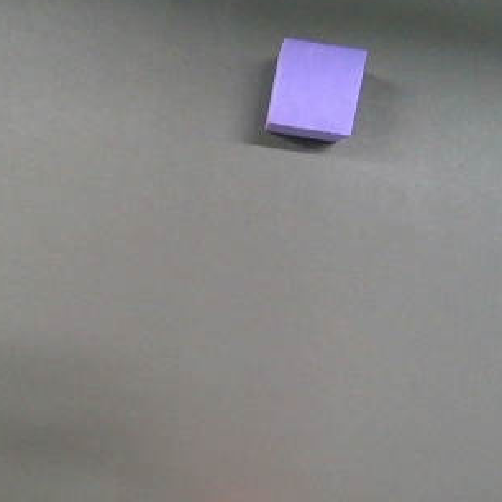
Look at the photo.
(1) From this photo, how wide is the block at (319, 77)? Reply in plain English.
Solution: A grasp on the block at (319, 77) requires a jaw opening of about 0.062 meters.
